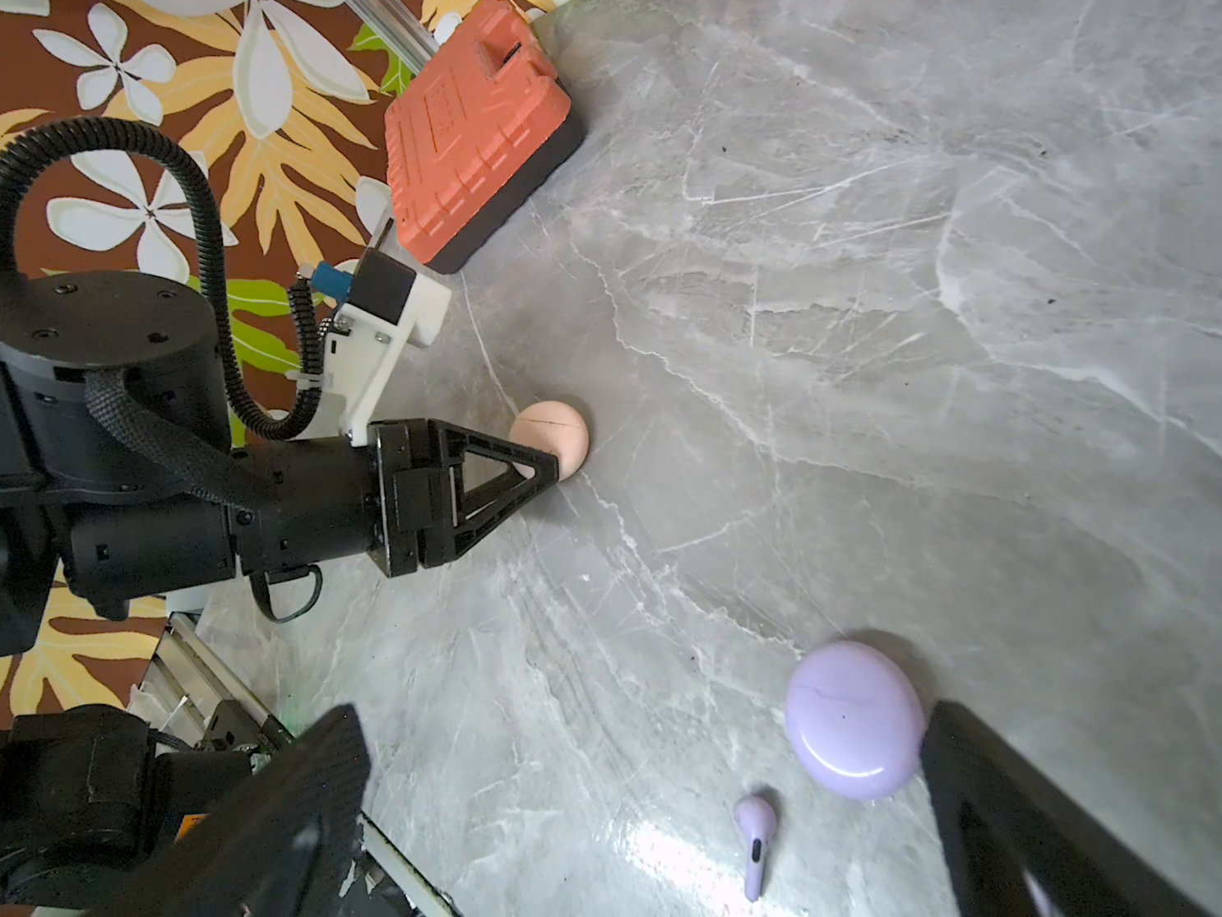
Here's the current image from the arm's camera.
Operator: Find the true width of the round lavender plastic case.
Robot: 0.048 metres.
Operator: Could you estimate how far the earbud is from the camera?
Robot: 0.216 metres.
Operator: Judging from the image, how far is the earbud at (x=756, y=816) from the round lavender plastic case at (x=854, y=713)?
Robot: 0.057 metres.
